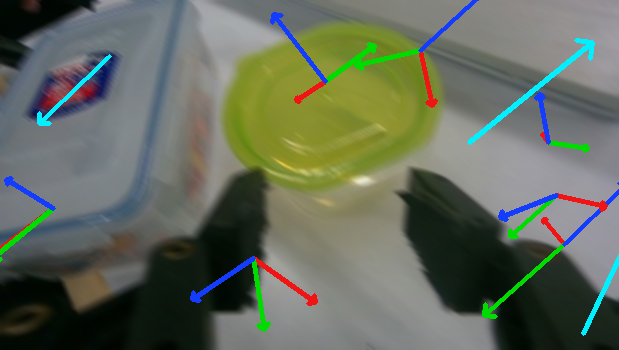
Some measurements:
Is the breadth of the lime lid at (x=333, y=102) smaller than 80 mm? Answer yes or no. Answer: no
